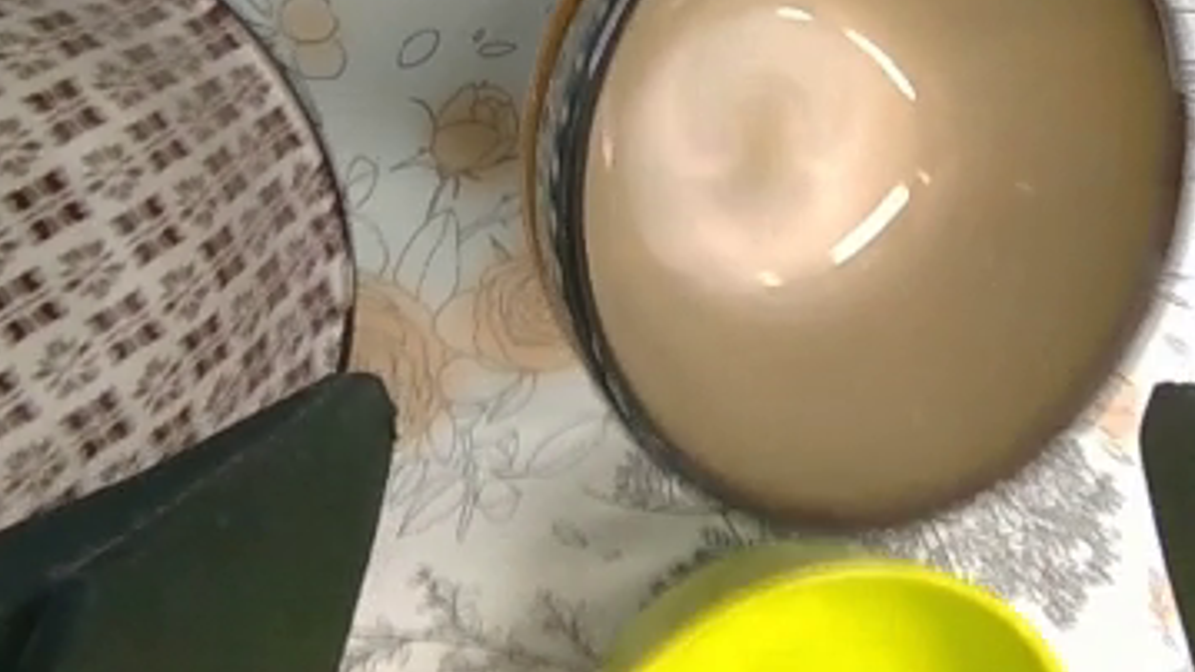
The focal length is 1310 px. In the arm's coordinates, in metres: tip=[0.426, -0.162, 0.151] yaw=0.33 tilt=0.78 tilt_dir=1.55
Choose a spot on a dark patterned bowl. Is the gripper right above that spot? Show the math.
Dark patterned bowl: at (44, 247)
Where the gripper would land: (657, 319)
Error right in the image ≈ -0.094 m
Error up in the image ≈ 0.008 m
Image right, in the arm's axes = (cos(yaw), sin(yaw)) = (cos(0.33), sin(0.33)) = (0.946, 0.324)
Image up, in the arm's axes = (-sin(yaw), cos(yaw)) = (-0.324, 0.946)
Move = error right × image right + error up × image up = -0.094 × (0.946, 0.324) + 0.008 × (-0.324, 0.946) = (-0.092, -0.023) m
New position = tip + move = (0.426, -0.162) + (-0.092, -0.023) = (0.334, -0.185) m
Length of the move = √((-0.092)² + (-0.023)²) = 0.095 m
Lined up (within 0.02 m)? 0.095 ≥ 0.02, so no
